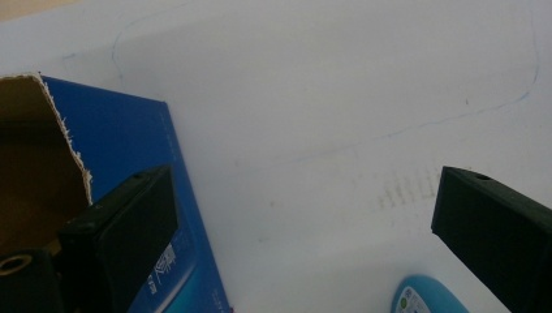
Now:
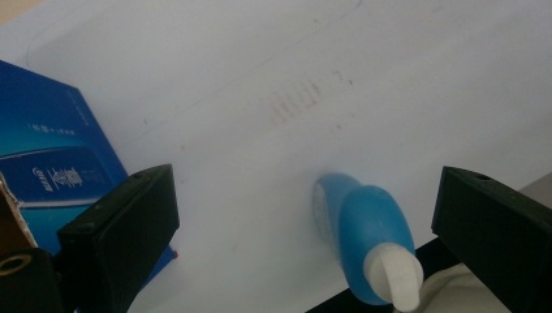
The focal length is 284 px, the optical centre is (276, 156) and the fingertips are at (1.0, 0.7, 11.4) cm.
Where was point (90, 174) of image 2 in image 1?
[179, 239]
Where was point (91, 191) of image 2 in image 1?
[181, 266]
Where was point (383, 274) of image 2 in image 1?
out of view
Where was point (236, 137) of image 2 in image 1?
[333, 209]
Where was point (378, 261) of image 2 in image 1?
out of view
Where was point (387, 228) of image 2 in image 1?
out of view
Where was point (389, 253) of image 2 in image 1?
out of view
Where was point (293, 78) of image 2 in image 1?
[417, 163]
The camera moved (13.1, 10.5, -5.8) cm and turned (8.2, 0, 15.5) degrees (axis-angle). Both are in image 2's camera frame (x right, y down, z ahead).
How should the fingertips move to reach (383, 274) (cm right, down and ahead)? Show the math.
In image 1: out of view, so can't triangulate
Estimated depth ≈ 15.9 cm
Right of the camera = (x − centre x) × depth ÷ focal length = (383 − 276) × 15.9 ÷ 284 = 6.0 cm
Down from the camera = (y − centre y) × depth ÷ focal length = (274 − 156) × 15.9 ÷ 284 = 6.6 cm
From the fingertips = (right, down, depth) − fingertips = (6.0, 6.6, 15.9) − (1.0, 0.7, 11.4) = (5.0, 5.9, 4.5) cm
Would the fingertips close on that exact spot? no
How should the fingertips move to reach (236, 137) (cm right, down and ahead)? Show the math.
In image 1: (333, 209)
Lens distortion: small
Corrected for the turn = (333, 209) rotated by (-8.2, 0, -15.5) degrees = (353, 234)
Parallax in x = 353 − 236 = 117 px
Pixels from centre = 353 − 276 = 77 px
Depth = (focal length × move right − pixels from centre × move ahead) ÷ parallax = (284 × 13.1 − 77 × (-5.8)) ÷ 117 = (3720.4 − (-446.6)) ÷ 117 = 4167 ÷ 117 = 35.6 cm
Right of the camera = (x − centre x) × depth ÷ focal length = (236 − 276) × 35.6 ÷ 284 = -5.0 cm
Down from the camera = (y − centre y) × depth ÷ focal length = (137 − 156) × 35.6 ÷ 284 = -2.4 cm
From the fingertips = (right, down, depth) − fingertips = (-5.0, -2.4, 35.6) − (1.0, 0.7, 11.4) = (-6.0, -3.1, 24.2) cm
Would the fingertips close on that exact spot? no
